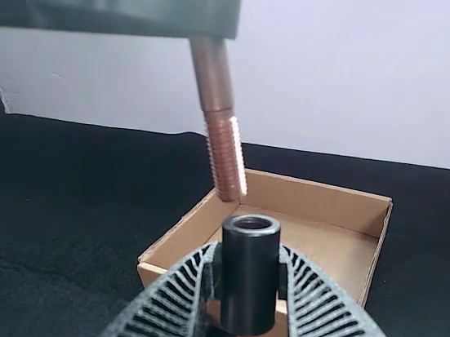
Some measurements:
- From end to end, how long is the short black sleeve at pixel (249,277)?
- 41 millimeters
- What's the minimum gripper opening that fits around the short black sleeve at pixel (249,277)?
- 20 millimeters
